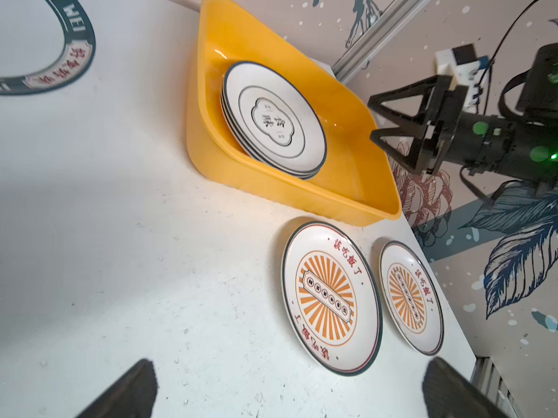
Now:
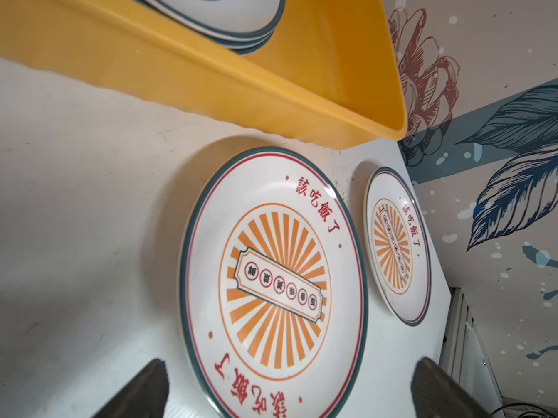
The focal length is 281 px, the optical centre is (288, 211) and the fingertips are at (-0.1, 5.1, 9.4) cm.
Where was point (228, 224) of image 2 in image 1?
[299, 256]
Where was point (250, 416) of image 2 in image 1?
[311, 347]
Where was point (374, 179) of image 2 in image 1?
[387, 247]
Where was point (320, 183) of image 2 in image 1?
[347, 243]
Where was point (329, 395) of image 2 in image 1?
[355, 363]
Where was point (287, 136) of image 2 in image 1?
[328, 217]
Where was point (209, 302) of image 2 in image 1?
[291, 289]
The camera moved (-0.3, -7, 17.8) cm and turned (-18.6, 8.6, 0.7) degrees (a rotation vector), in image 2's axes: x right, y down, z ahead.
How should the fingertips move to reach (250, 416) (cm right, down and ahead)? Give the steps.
Match in image 1: (311, 347)
Lens distortion: small
Without the rotation = (311, 347) rotated by (18.6, -8.6, -0.7) degrees = (269, 246)
Disparity in y = 246 - 416 = -170 px
Pixels from centre = 246 - 211 = 35 px
Depth = (focal length × move down - pixels from centre × move ahead) / disparity = (281 × (-7) - 35 × 17.8) / (-170) = (-1967 - 623) / (-170) = -2590 / (-170) = 15.2 cm
Right of the camera ≈ -2.0 cm
Down from the camera ≈ 10.4 cm
From the fingertips = (right, down, depth) - fingertips = (-2.0, 10.4, 15.2) - (-0.1, 5.1, 9.4) = (-1.9, 5.3, 5.8) cm
Between the fingers? no
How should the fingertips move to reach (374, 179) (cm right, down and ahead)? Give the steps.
Match in image 1: (387, 247)
Lens distortion: small
Without the rotation = (387, 247) rotated by (18.6, -8.6, -0.7) degrees = (342, 154)
Disparity in x = 342 - 374 = -32 px
Pixels from centre = 342 - 288 = 54 px
Depth = (focal length × move right - pixels from centre × move ahead) / disparity = (281 × (-0.3) - 54 × 17.8) / (-32) = (-84.3 - 961.2) / (-32) = -1045.5 / (-32) = 32.7 cm
Right of the camera ≈ 10.0 cm
Down from the camera ≈ -3.5 cm
From the fingertips = (right, down, depth) - fingertips = (10.0, -3.5, 32.7) - (-0.1, 5.1, 9.4) = (10.1, -8.6, 23.3) cm
Between the fingers? no
